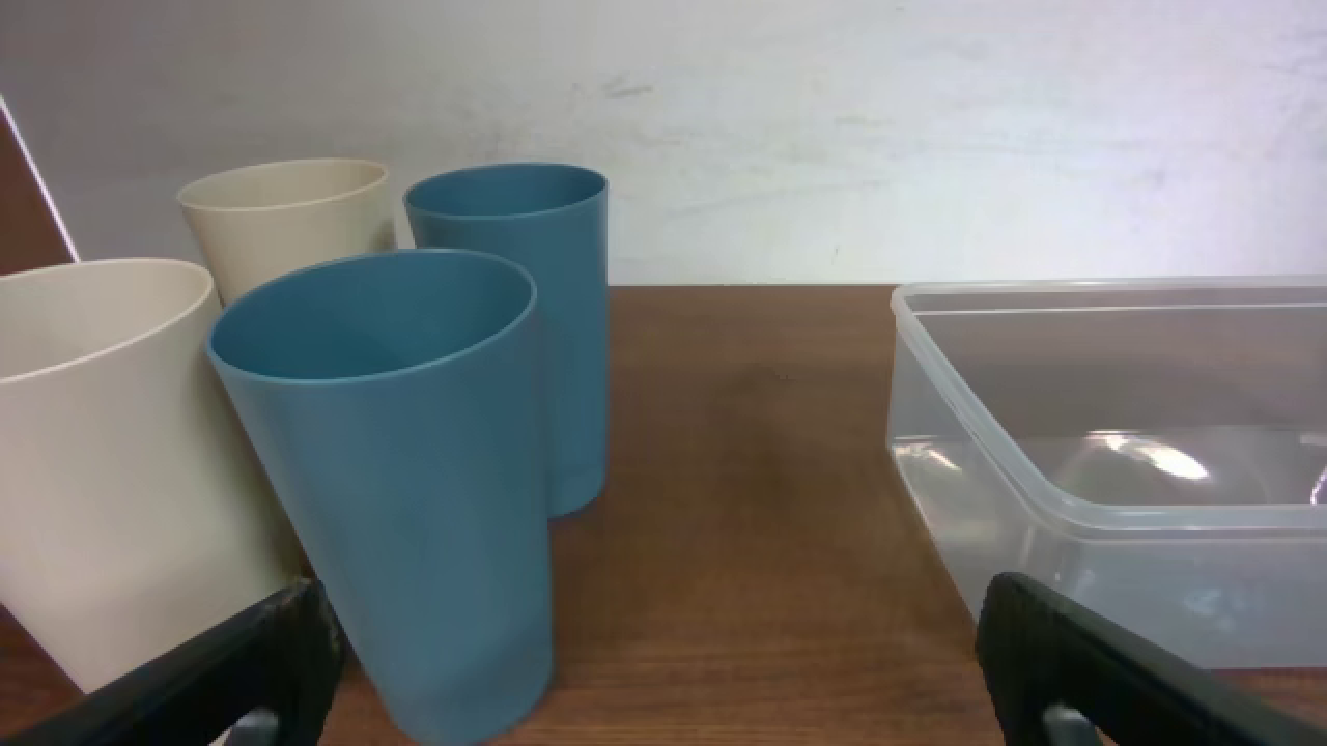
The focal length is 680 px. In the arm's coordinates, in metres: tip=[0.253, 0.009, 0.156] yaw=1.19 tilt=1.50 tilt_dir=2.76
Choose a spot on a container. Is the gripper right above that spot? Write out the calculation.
Container: at (1108, 407)
Spot straight below the gripper: below the image
Error right in the image ≈ 0.270 m
Error up in the image ≈ 0.275 m
Image right, in the arm's axes = (cos(yaw), sin(yaw)) = (cos(1.19), sin(1.19)) = (0.372, 0.928)
Image up, in the arm's axes = (-sin(yaw), cos(yaw)) = (-0.928, 0.372)
Move = error right × image right + error up × image up = 0.270 × (0.372, 0.928) + 0.275 × (-0.928, 0.372) = (-0.155, 0.353) m
New position = tip + move = (0.253, 0.009) + (-0.155, 0.353) = (0.098, 0.362) m
Distance to move = √((-0.155)² + 0.353²) = 0.386 m
Lined up (within 0.02 m)? 0.386 ≥ 0.02, so no
